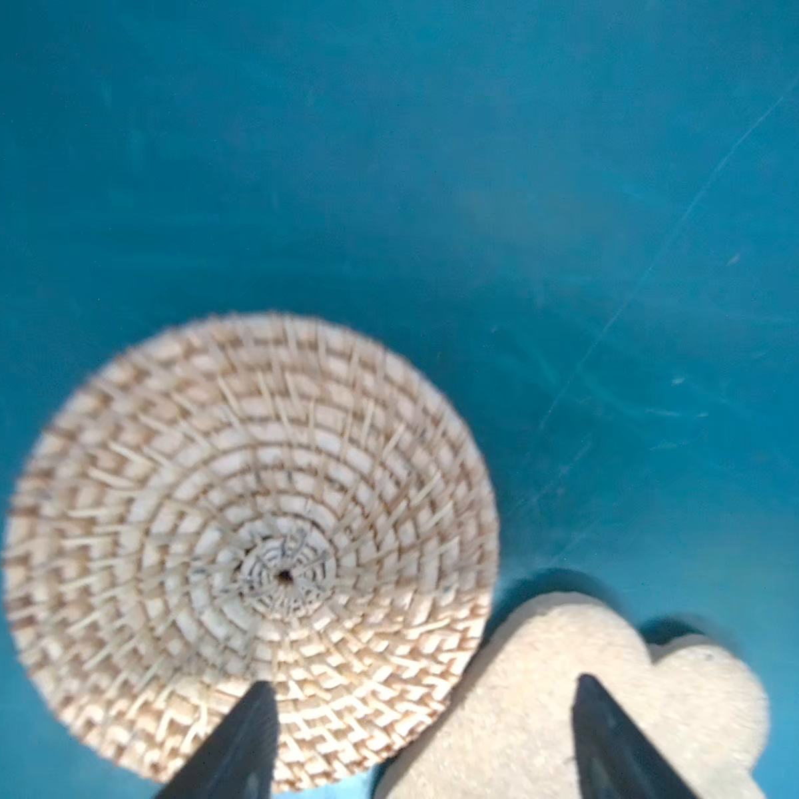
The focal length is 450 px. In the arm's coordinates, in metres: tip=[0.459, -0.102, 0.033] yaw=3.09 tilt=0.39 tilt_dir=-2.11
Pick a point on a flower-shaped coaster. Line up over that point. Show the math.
Flower-shaped coaster: pixel (533, 698)
Going straight down, the gripper lands at: (407, 657)
Error right in the picture ≈ 0.034 m
Error up in the picture ≈ -0.016 m
Picture right, in the arm's axes = (cos(yaw), sin(yaw)) = (cos(3.09), sin(3.09)) = (-0.999, 0.052)
Picture up, in the arm's axes = (-sin(yaw), cos(yaw)) = (-0.052, -0.999)
Move = error right * picture right + error up * picture up = 0.034 * (-0.999, 0.052) + (-0.016) * (-0.052, -0.999) = (-0.033, 0.018) m
Target = tip + move = (0.459, -0.102) + (-0.033, 0.018) = (0.426, -0.084) m
Length of the move = sqrt((-0.033)^2 + 0.018^2) = 0.038 m
Already lined up (within 0.02 m)? 0.038 >= 0.02, so no
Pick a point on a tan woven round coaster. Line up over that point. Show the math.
Tan woven round coaster: pixel (249, 546)
Going straight down, the gripper lands at: (407, 657)
Error right in the picture ≈ -0.035 m
Error up in the picture ≈ 0.029 m
Picture right, in the arm's axes = (cos(yaw), sin(yaw)) = (cos(3.09), sin(3.09)) = (-0.999, 0.052)
Picture up, in the arm's axes = (-sin(yaw), cos(yaw)) = (-0.052, -0.999)
Move = error right * picture right + error up * picture up = -0.035 * (-0.999, 0.052) + 0.029 * (-0.052, -0.999) = (0.033, -0.031) m
Target = tip + move = (0.459, -0.102) + (0.033, -0.031) = (0.492, -0.133) m
Length of the move = sqrt(0.033^2 + (-0.031)^2) = 0.045 m
Already lined up (within 0.02 m)? 0.045 >= 0.02, so no
